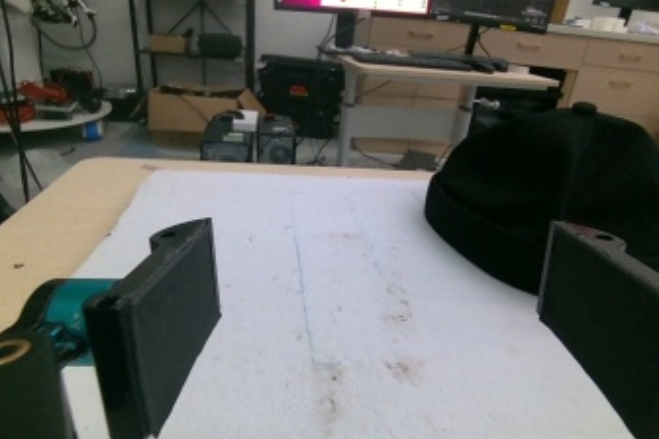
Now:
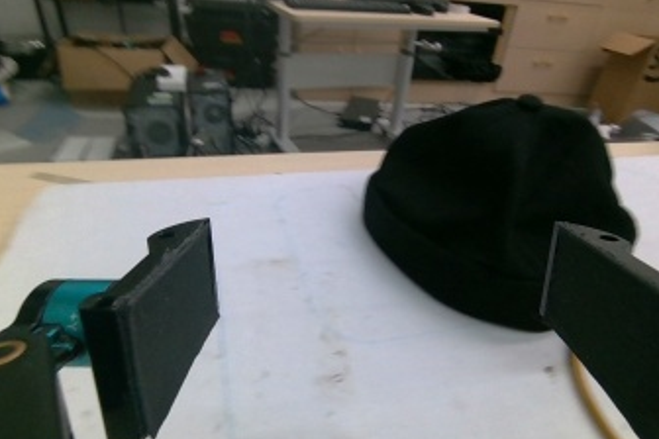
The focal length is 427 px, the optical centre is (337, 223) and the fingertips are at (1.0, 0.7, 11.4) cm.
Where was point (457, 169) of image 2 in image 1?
[515, 164]
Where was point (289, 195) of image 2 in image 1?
[359, 192]
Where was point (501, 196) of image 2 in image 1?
[556, 183]
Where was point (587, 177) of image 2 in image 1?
[641, 177]
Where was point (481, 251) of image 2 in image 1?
[536, 229]
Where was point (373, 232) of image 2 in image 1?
[433, 222]
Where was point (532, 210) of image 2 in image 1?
[585, 199]
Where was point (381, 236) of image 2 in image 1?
[440, 224]
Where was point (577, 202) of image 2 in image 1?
[631, 198]
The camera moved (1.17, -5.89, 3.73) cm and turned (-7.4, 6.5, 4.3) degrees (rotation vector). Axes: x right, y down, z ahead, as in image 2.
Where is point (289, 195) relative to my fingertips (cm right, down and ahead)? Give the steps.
Same point in image 1: (359, 192)
Lens distortion: small
Without the rotation = (359, 192) rotated by (7.4, -6.5, -4.3) degrees = (306, 136)
Shift in y = 136 - 195 = -59 px
Pixels from centre = 136 - 223 = -87 px
Depth = (focal length * move down - pixels from centre * move ahead) / shift = (427 * (-5.89) - (-87) * 3.73) / (-59) = (-2515.03 - (-324.51)) / (-59) = -2190.52 / (-59) = 37.1 cm
Right of the camera = (x - centre x) * depth / focal length = (289 - 337) * 37.1 / 427 = -4.2 cm
Down from the camera = (y - centre y) * depth / focal length = (195 - 223) * 37.1 / 427 = -2.4 cm
Offset = (right, down, depth) - fingertips = (-4.2, -2.4, 37.1) - (1.0, 0.7, 11.4) = (-5.2, -3.1, 25.7) cm
Would closing now pinch that exact spot? no
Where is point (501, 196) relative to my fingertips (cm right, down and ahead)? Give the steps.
Same point in image 1: (556, 183)
Lens distortion: small
Without the rotation = (556, 183) rotated by (7.4, -6.5, -4.3) degrees = (497, 116)
Shift in y = 116 - 196 = -80 px
Pixels from centre = 116 - 223 = -107 px
Depth = (focal length * move down - pixels from centre * move ahead) / shift = (427 * (-5.89) - (-107) * 3.73) / (-80) = (-2515.03 - (-399.11)) / (-80) = -2115.92 / (-80) = 26.4 cm
Right of the camera = (x - centre x) * depth / focal length = (501 - 337) * 26.4 / 427 = 10.1 cm
Down from the camera = (y - centre y) * depth / focal length = (196 - 223) * 26.4 / 427 = -1.7 cm
Offset = (right, down, depth) - fingertips = (10.1, -1.7, 26.4) - (1.0, 0.7, 11.4) = (9.1, -2.4, 15.0) cm
Would closing now pinch that exact spot? no
